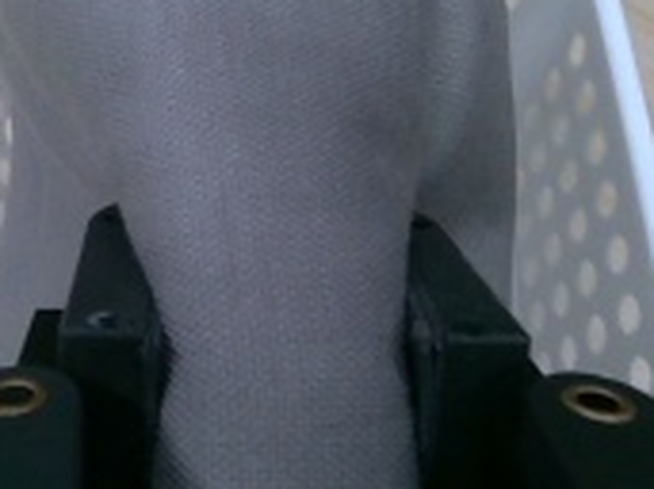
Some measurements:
Operator: camera to the spot at (151,101) distance pls
Report lengths in millimetres. Digits only.
Robot: 79
Operator: camera to the spot at (587,284) distance pls
Report lengths in millimetres. Digits only.
Robot: 220
Operator: camera to the spot at (598,5) distance pls
Report lengths in millimetres. Digits only.
Robot: 214
Operator: camera to the spot at (254,414) distance pls
Report lengths in millimetres. Digits only.
Robot: 74
Operator: camera to the spot at (269,147) distance pls
Report lengths in millimetres. Digits only.
Robot: 78
